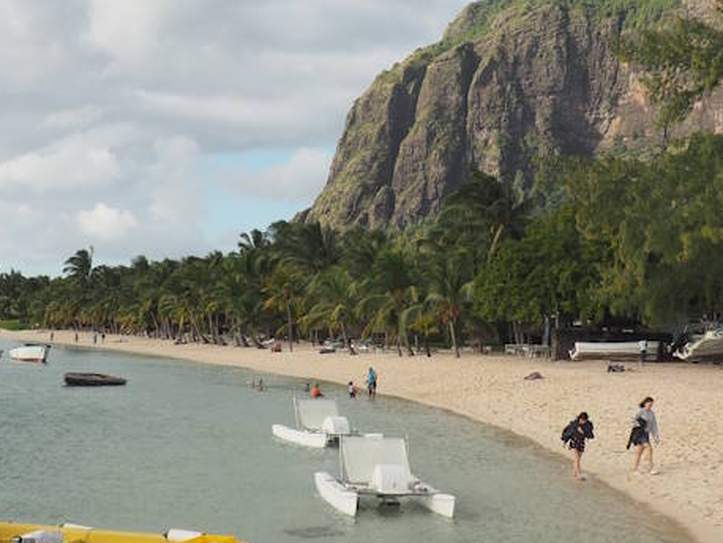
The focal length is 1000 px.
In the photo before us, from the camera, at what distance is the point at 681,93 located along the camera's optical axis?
54.1 meters

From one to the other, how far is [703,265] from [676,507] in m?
40.1

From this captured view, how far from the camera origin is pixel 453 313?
74184 mm

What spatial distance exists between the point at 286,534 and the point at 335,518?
178cm

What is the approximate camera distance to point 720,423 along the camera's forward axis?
1179 inches

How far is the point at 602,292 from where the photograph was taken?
6188 centimetres

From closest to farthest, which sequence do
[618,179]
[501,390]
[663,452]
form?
[663,452] → [501,390] → [618,179]

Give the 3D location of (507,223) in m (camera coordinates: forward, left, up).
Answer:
(78.71, -11.61, 3.83)

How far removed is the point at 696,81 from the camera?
5351 cm

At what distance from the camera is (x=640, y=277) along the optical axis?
2254 inches

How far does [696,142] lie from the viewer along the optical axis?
5379 cm

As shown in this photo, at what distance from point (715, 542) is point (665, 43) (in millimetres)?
40428

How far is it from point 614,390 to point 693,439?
14304 mm

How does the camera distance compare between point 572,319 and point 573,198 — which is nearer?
point 573,198

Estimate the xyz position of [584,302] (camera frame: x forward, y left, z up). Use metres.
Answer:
(65.00, -14.65, -2.01)

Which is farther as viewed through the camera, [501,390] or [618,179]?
[618,179]

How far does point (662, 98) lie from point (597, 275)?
14093 mm

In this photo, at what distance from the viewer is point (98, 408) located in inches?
2073

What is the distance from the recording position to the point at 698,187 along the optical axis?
53.0 m

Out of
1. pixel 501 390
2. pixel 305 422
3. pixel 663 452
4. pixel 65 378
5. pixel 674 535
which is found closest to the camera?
pixel 674 535

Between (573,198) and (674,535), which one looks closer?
(674,535)

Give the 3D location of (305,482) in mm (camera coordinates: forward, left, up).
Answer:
(27122, 1445, -5546)

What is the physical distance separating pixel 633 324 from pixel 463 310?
14842mm
